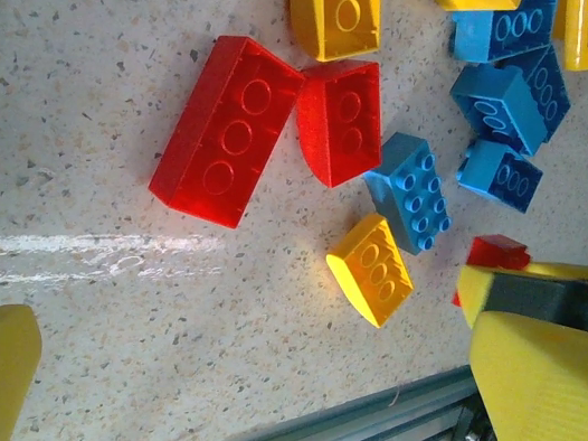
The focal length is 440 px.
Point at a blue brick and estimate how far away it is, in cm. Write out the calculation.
Pixel: (405, 186)
Opposite edges: (376, 205), (440, 180)
Size in pixels = √((440 − 376)² + (205 − 180)²) = 69 px
Actual size ≈ 3.6 cm
Depth = focal length × actual size / size in pixels = 440 × 3.6 / 69 = 23.0 cm
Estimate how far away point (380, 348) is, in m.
0.29
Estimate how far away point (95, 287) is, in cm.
16.8
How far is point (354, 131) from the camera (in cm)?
18.9
